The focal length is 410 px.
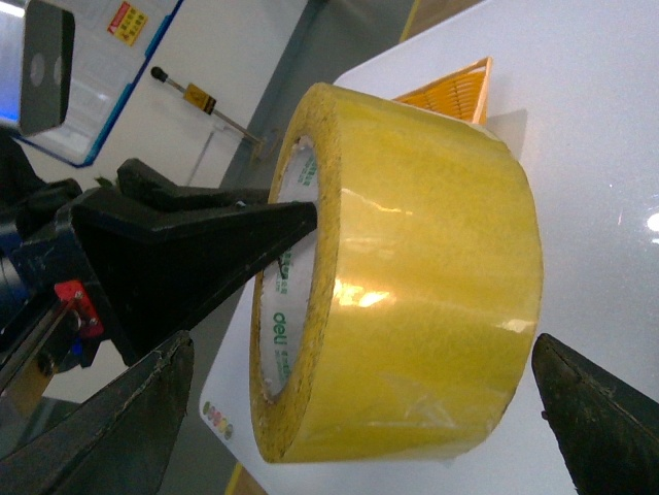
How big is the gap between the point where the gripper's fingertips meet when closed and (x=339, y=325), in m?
0.026

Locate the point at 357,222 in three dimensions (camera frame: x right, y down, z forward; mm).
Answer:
(5, -6, 79)

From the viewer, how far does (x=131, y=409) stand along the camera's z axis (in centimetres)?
7.2

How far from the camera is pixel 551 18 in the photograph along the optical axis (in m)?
0.518

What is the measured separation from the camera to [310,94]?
0.384ft

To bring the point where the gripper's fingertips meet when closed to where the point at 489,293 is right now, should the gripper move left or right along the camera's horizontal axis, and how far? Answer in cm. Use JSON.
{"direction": "right", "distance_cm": 2.4}

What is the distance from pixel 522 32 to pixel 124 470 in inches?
25.50

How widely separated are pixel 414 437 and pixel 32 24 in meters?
0.151

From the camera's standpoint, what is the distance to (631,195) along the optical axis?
0.361 meters

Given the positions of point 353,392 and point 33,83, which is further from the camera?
point 33,83

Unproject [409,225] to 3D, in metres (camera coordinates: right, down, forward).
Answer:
(0.016, -0.005, 0.081)

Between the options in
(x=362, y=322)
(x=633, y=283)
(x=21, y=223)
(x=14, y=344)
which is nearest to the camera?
(x=362, y=322)

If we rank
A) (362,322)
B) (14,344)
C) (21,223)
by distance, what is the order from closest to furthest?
1. (362,322)
2. (14,344)
3. (21,223)

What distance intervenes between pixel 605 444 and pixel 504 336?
0.085ft

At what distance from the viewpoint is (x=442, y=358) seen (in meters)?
0.081

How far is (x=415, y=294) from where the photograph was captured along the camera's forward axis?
0.259 ft

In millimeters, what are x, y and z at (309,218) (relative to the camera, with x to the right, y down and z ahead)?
(-7, -12, 142)

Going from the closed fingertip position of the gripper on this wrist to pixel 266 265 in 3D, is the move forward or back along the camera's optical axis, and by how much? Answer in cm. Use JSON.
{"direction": "forward", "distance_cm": 4.3}

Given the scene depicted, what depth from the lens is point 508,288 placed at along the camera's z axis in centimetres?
8.2

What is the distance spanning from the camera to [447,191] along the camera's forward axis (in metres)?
0.086

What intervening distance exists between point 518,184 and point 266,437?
8.7cm

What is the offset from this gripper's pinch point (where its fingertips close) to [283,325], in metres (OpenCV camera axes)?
(-0.025, 0.005, 0.051)

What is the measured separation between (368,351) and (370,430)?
0.020 meters

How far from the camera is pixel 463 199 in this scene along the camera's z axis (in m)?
0.086

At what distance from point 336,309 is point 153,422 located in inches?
1.69

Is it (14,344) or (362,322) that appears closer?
(362,322)
